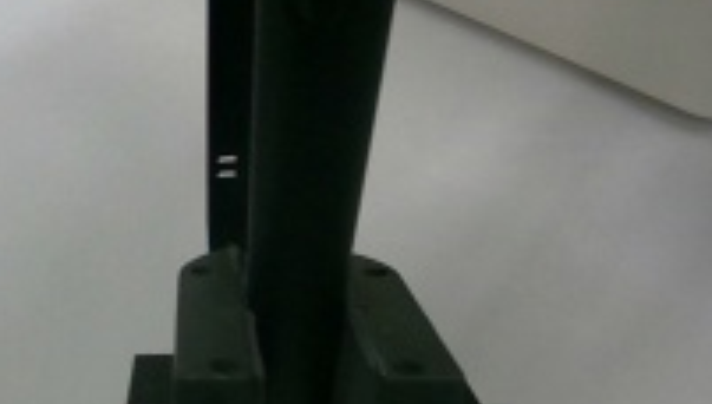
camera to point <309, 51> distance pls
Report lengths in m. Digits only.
0.073

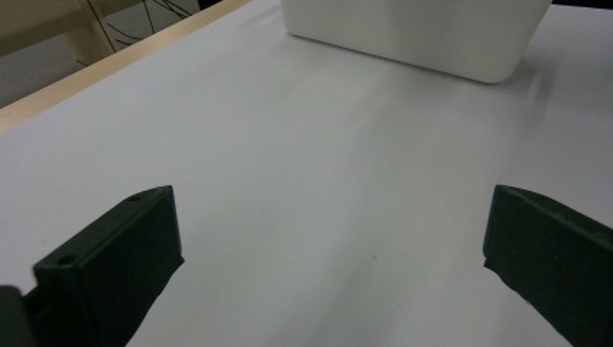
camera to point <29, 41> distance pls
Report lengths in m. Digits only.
1.327

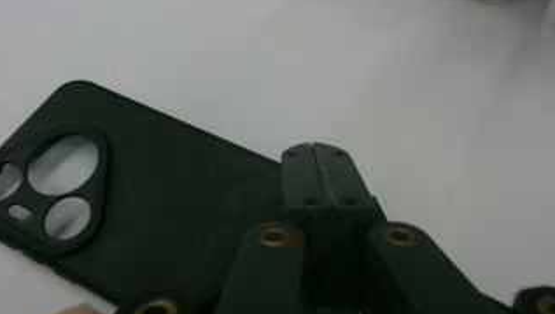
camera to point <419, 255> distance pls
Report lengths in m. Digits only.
0.061

